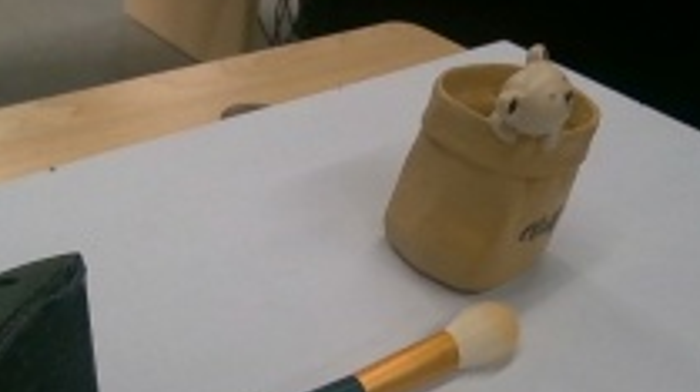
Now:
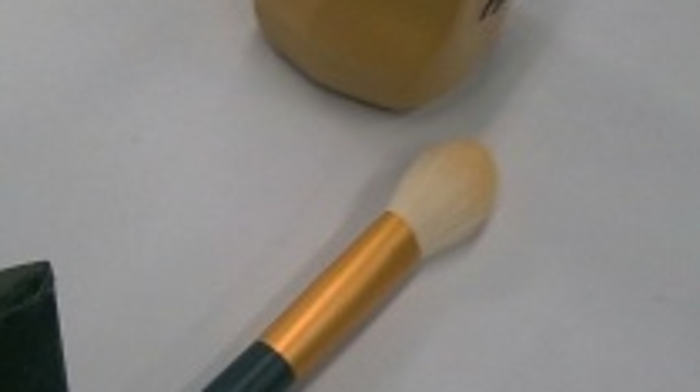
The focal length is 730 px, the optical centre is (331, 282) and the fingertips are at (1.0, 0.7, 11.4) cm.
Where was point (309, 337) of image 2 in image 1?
[380, 381]
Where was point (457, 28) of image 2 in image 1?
[502, 239]
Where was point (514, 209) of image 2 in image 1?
[532, 358]
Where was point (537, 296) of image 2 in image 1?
out of view
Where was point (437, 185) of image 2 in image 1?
[477, 320]
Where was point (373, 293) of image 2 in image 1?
[424, 374]
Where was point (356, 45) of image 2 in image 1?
[441, 241]
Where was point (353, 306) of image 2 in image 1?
[410, 376]
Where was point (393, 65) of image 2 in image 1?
[461, 254]
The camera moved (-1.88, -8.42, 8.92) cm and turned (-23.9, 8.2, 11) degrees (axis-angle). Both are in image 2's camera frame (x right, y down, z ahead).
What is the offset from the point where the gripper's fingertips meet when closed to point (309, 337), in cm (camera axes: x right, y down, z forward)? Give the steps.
In image 1: (380, 381)
Lens distortion: small
With the camera's turn undone = (380, 381) rotated by (23.9, -8.2, -11) degrees = (263, 70)
Parallax in y = 70 − 337 = -267 px
Pixels from centre = 70 − 282 = -212 px
Depth = (focal length × move down − pixels from centre × move ahead) ÷ parallax = (730 × (-8.42) − (-212) × 8.92) ÷ (-267) = (-6146.6 − (-1891.04)) ÷ (-267) = -4255.56 ÷ (-267) = 15.9 cm
Right of the camera = (x − centre x) × depth ÷ focal length = (309 − 331) × 15.9 ÷ 730 = -0.5 cm
Down from the camera = (y − centre y) × depth ÷ focal length = (337 − 282) × 15.9 ÷ 730 = 1.2 cm
Offset = (right, down, depth) − fingertips = (-0.5, 1.2, 15.9) − (1.0, 0.7, 11.4) = (-1.5, 0.5, 4.5) cm
Between the fingers? no
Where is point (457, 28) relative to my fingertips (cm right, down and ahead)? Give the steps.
In image 1: (502, 239)
Lens distortion: small
With the camera's turn undone = (502, 239) rotated by (23.9, -8.2, -11) degrees = (365, -115)
Parallax in y = -115 − 28 = -143 px
Pixels from centre = -115 − 282 = -397 px
Depth = (focal length × move down − pixels from centre × move ahead) ÷ parallax = (730 × (-8.42) − (-397) × 8.92) ÷ (-143) = (-6146.6 − (-3541.24)) ÷ (-143) = -2605.36 ÷ (-143) = 18.2 cm
Right of the camera = (x − centre x) × depth ÷ focal length = (457 − 331) × 18.2 ÷ 730 = 3.1 cm
Down from the camera = (y − centre y) × depth ÷ focal length = (28 − 282) × 18.2 ÷ 730 = -6.3 cm
Offset = (right, down, depth) − fingertips = (3.1, -6.3, 18.2) − (1.0, 0.7, 11.4) = (2.1, -7.0, 6.8) cm
Between the fingers? no
